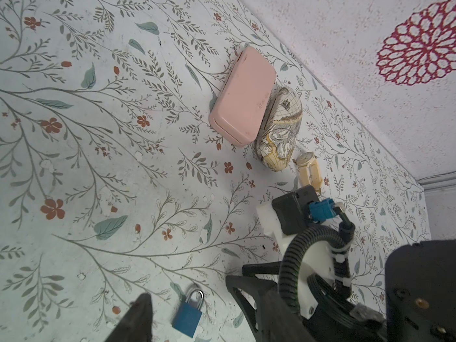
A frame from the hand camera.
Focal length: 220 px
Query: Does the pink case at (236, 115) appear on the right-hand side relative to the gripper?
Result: yes
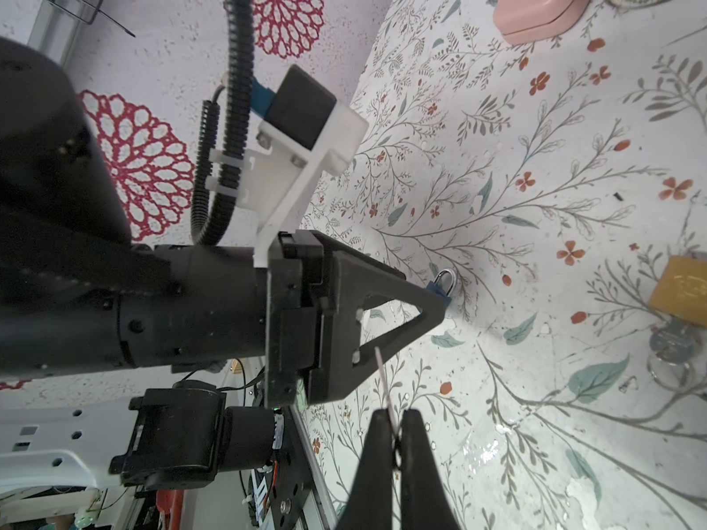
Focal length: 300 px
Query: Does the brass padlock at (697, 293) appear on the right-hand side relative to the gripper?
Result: yes
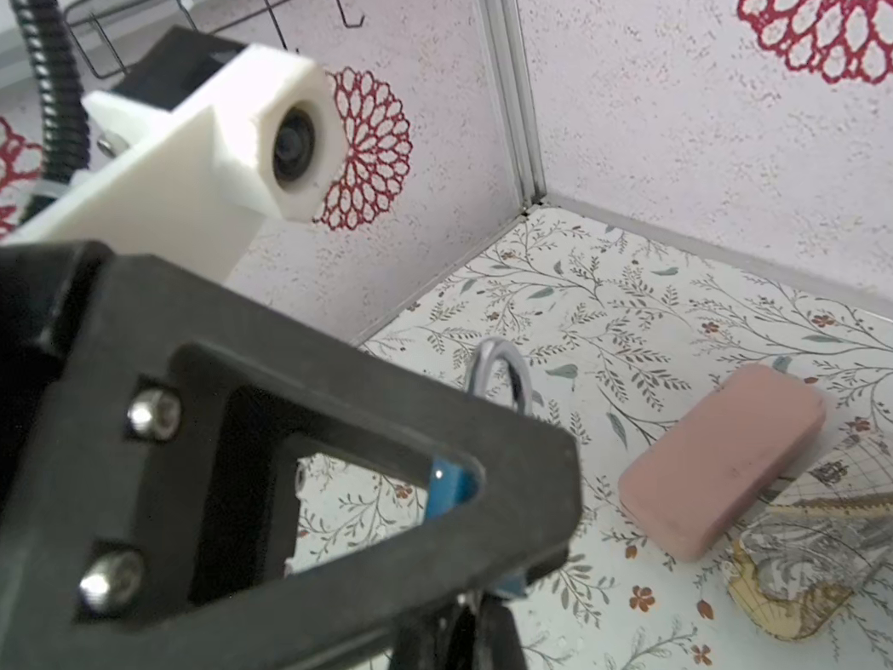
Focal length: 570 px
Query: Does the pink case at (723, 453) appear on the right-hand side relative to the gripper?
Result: yes
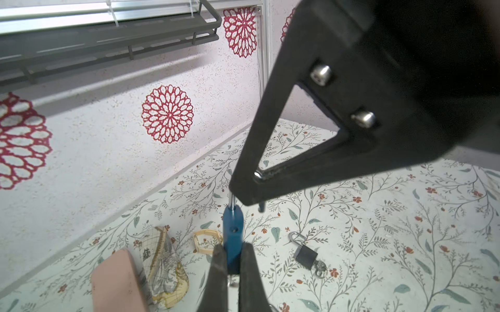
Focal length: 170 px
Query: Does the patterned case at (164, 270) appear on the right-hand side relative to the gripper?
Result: no
